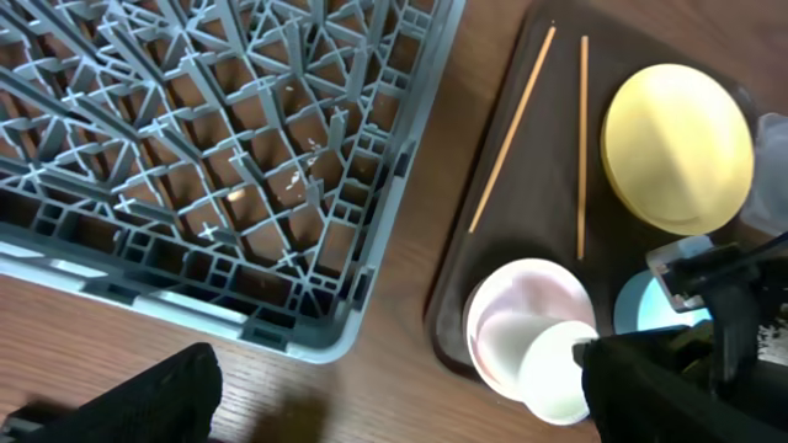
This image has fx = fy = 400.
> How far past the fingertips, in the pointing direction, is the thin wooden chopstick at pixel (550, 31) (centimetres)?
Estimated 39.7 centimetres.
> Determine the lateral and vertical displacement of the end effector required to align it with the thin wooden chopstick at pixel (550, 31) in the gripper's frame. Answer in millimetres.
It's 163 millimetres right and 69 millimetres up.
